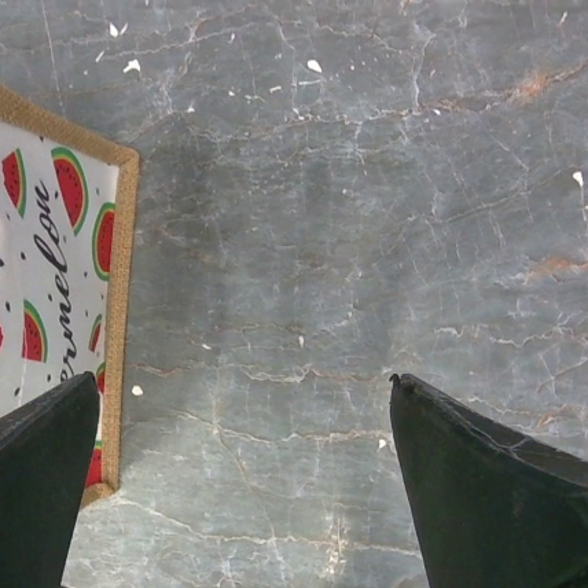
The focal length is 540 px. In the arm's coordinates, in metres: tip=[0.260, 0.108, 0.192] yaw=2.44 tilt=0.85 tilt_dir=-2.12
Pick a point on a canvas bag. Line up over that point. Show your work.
Canvas bag: pixel (46, 182)
Where the gripper would land: (296, 343)
Error right in the image ≈ -0.112 m
Error up in the image ≈ 0.082 m
Image right, in the arm's axes = (cos(yaw), sin(yaw)) = (cos(2.44), sin(2.44)) = (-0.764, 0.645)
Image up, in the arm's axes = (-sin(yaw), cos(yaw)) = (-0.645, -0.764)
Move = error right * image right + error up * image up = -0.112 * (-0.764, 0.645) + 0.082 * (-0.645, -0.764) = (0.033, -0.135) m
New position = tip + move = (0.260, 0.108) + (0.033, -0.135) = (0.293, -0.027) m
Distance to move = sqrt(0.033^2 + (-0.135)^2) = 0.139 m
Lined up to begin with (within 0.02 m)? 0.139 >= 0.02, so no
